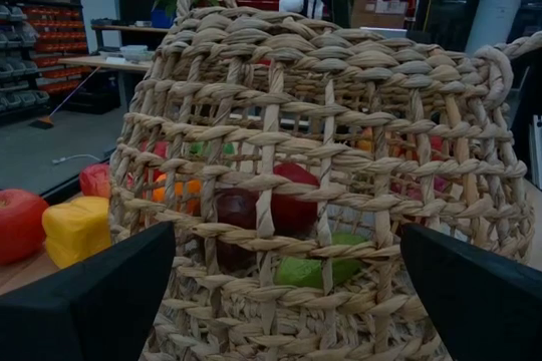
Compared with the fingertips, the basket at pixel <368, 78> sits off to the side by 3.4 cm right.
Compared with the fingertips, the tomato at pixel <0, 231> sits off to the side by 27.3 cm left.
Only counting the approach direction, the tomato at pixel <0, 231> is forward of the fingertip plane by 18.5 cm.
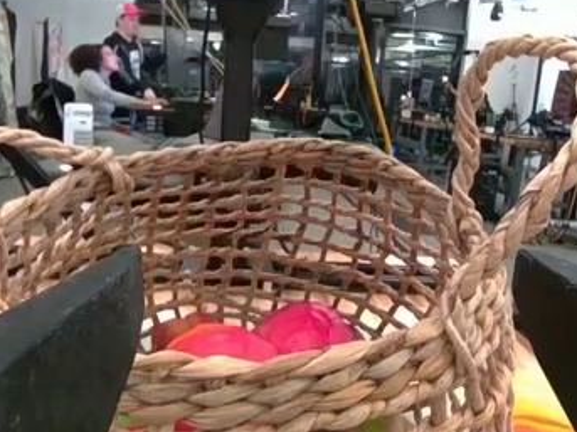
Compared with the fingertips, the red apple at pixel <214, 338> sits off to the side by 4.9 cm left.
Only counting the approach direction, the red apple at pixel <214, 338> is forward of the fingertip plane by 14.2 cm.
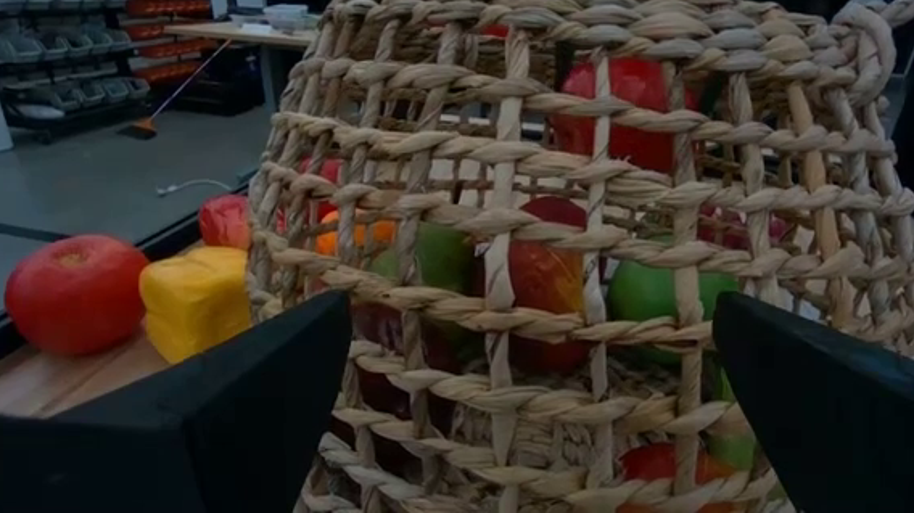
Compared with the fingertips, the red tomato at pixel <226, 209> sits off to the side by 23.1 cm left.
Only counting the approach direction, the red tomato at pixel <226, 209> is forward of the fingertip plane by 30.4 cm.
